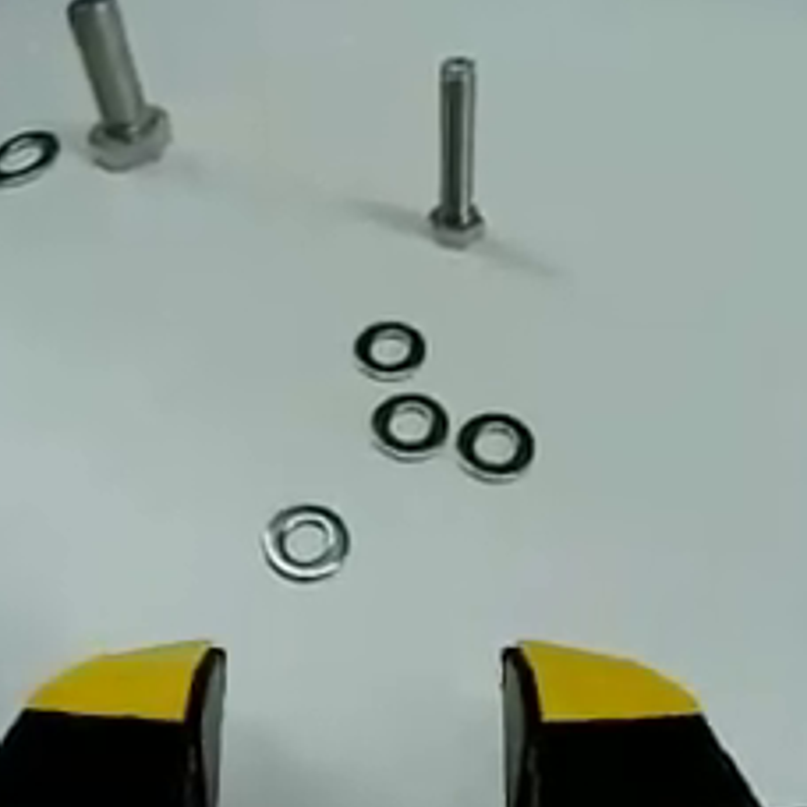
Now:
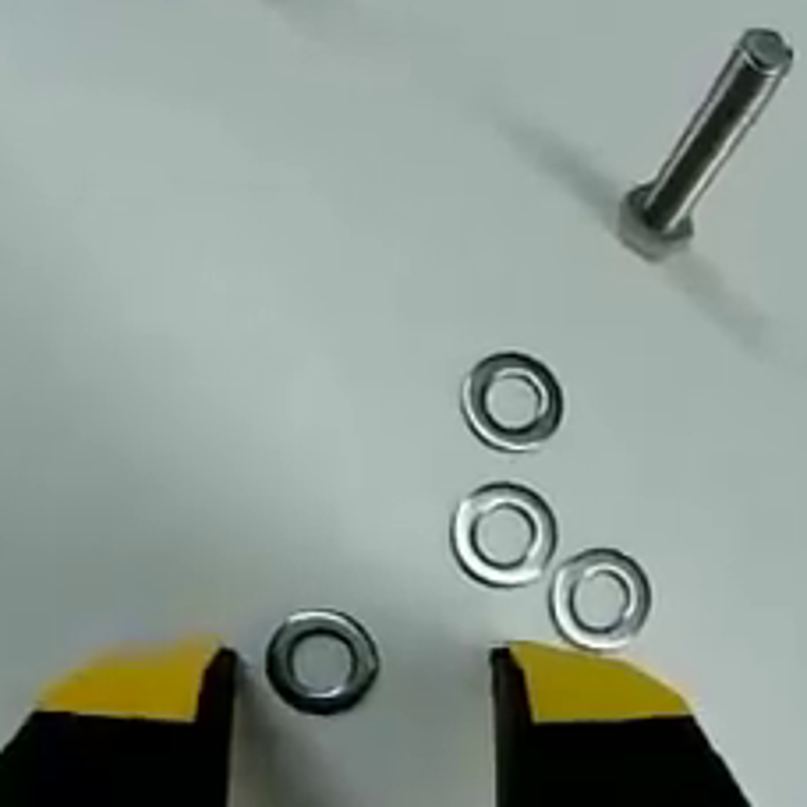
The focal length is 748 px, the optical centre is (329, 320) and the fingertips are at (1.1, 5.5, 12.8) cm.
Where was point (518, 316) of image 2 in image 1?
[373, 304]
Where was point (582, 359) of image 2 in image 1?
[428, 316]
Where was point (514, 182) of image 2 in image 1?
[352, 233]
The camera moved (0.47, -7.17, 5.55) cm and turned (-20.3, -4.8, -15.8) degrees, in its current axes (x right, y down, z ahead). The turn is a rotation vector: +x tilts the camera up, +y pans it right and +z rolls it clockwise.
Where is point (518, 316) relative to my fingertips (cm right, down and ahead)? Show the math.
Match in image 1: (373, 304)
Lens distortion: small
With the camera's turn undone = (373, 304) rotated by (20.3, 4.8, 15.8) degrees = (483, 50)
Parallax in y = 50 − 316 = -266 px
Pixels from centre = 50 − 320 = -270 px
Depth = (focal length × move down − pixels from centre × move ahead) ÷ parallax = (748 × (-7.17) − (-270) × 5.55) ÷ (-266) = (-5363.16 − (-1498.5)) ÷ (-266) = -3864.66 ÷ (-266) = 14.5 cm
Right of the camera = (x − centre x) × depth ÷ focal length = (518 − 329) × 14.5 ÷ 748 = 3.7 cm
Down from the camera = (y − centre y) × depth ÷ focal length = (316 − 320) × 14.5 ÷ 748 = -0.1 cm
Offset = (right, down, depth) − fingertips = (3.7, -0.1, 14.5) − (1.1, 5.5, 12.8) = (2.6, -5.6, 1.7) cm
Between the fingers? no
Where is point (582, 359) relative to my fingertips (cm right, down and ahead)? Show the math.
Match in image 1: (428, 316)
Lens distortion: small
With the camera's turn undone = (428, 316) rotated by (20.3, 4.8, 15.8) degrees = (536, 80)
Parallax in y = 80 − 359 = -279 px
Pixels from centre = 80 − 320 = -240 px
Depth = (focal length × move down − pixels from centre × move ahead) ÷ parallax = (748 × (-7.17) − (-240) × 5.55) ÷ (-279) = (-5363.16 − (-1332)) ÷ (-279) = -4031.16 ÷ (-279) = 14.4 cm
Right of the camera ≈ 5.1 cm
Down from the camera ≈ 0.8 cm
Offset = (right, down, depth) − fingertips = (5.1, 0.8, 14.4) − (1.1, 5.5, 12.8) = (4.0, -4.7, 1.6) cm
Between the fingers? no
